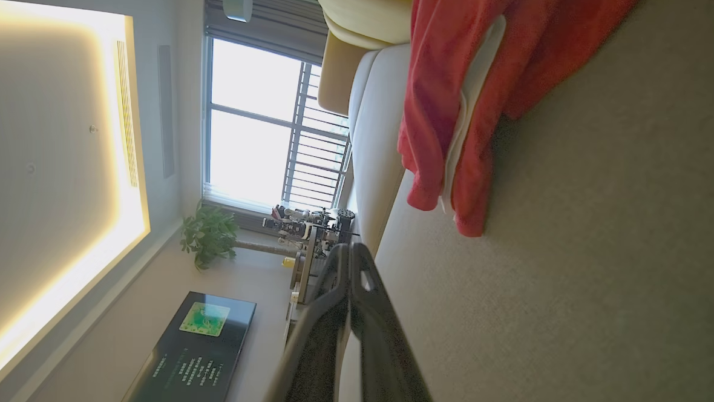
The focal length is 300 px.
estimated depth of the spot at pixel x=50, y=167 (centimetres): 204
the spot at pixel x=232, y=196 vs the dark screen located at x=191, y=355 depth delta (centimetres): 200
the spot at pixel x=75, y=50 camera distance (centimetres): 210
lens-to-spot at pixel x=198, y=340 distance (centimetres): 265
